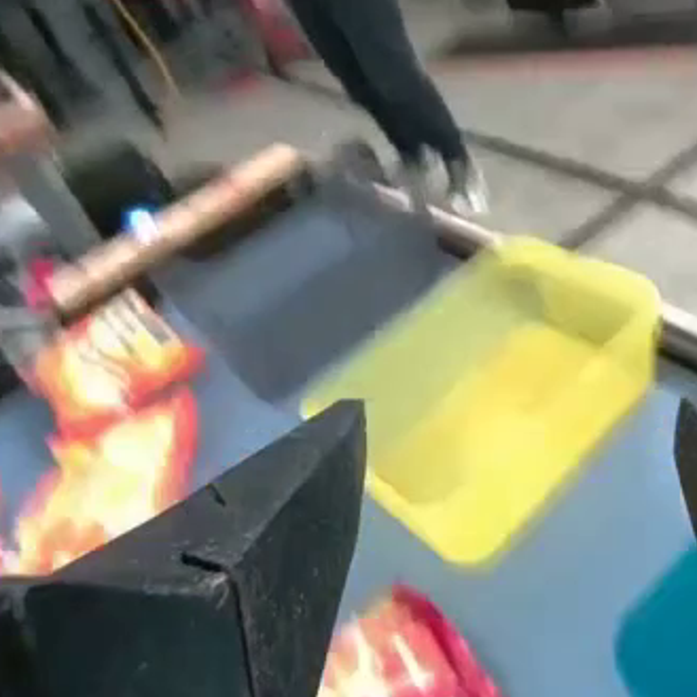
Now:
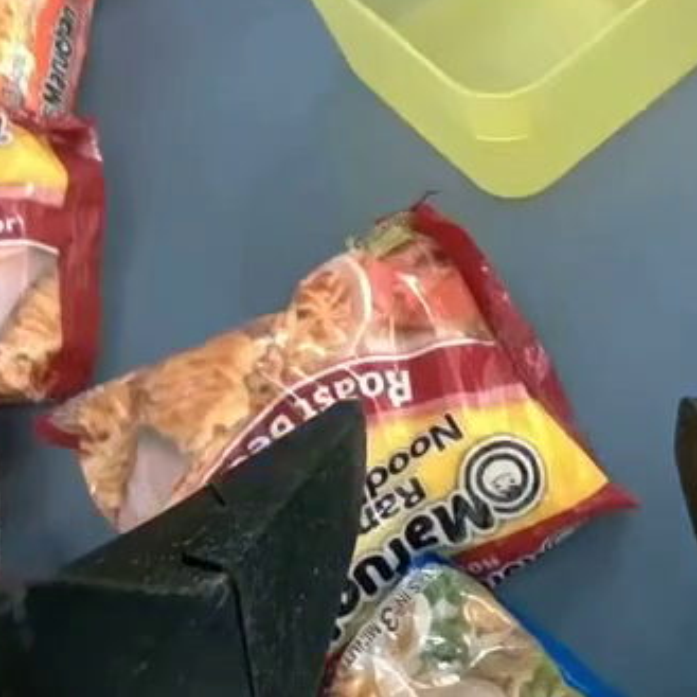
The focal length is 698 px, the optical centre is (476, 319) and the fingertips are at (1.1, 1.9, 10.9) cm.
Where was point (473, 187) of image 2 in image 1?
[439, 558]
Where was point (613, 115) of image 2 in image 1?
[530, 495]
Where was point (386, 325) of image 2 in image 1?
[376, 669]
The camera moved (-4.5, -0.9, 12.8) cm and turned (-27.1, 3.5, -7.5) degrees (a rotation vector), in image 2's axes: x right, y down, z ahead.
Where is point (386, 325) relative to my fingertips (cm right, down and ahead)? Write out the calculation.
Match in image 1: (376, 669)
Lens distortion: small
Corrected for the turn = (376, 669) rotated by (27.1, -3.5, 7.5) degrees = (324, 299)
Shift in x = 324 - 386 = -62 px
Pixels from centre = 324 - 476 = -152 px
Depth = (focal length × move right - pixels from centre × move ahead) / shift = (698 × (-4.5) - (-152) × 12.8) / (-62) = (-3141 - (-1945.6)) / (-62) = -1195.4 / (-62) = 19.3 cm
Right of the camera = (x - centre x) × depth / focal length = (386 - 476) × 19.3 / 698 = -2.5 cm
Down from the camera = (y - centre y) × depth / focal length = (325 - 319) × 19.3 / 698 = 0.2 cm
From the fingertips = (right, down, depth) - fingertips = (-2.5, 0.2, 19.3) - (1.1, 1.9, 10.9) = (-3.6, -1.7, 8.4) cm
Is that point where the fingertips would close? no
